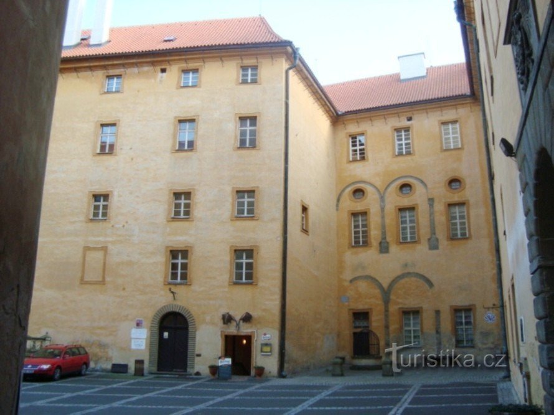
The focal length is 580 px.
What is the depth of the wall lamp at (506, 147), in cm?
879.7
